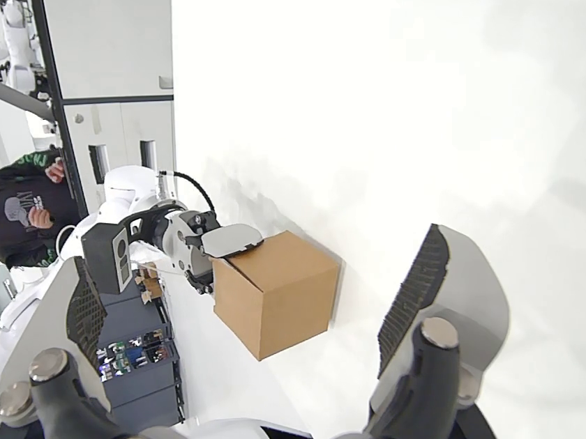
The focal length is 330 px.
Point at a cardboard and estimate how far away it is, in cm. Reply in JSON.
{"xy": [274, 293], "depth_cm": 27.1}
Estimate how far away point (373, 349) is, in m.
0.294
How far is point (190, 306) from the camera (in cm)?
397.9
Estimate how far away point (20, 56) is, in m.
1.591
